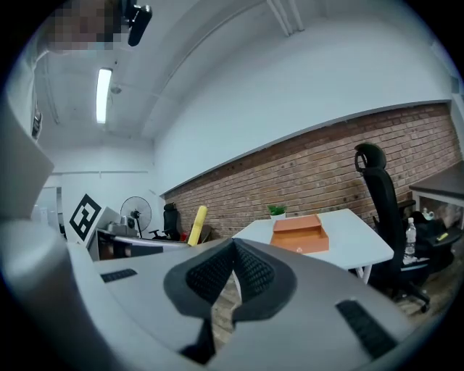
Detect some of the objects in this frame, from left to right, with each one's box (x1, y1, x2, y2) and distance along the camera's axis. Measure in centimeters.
1. black standing fan: [120, 196, 152, 238], 199.9 cm
2. black office chair: [149, 203, 181, 241], 222.4 cm
3. yellow cylinder: [188, 206, 207, 246], 14.8 cm
4. green potted plant: [268, 205, 286, 220], 70.7 cm
5. orange box: [270, 214, 329, 254], 46.9 cm

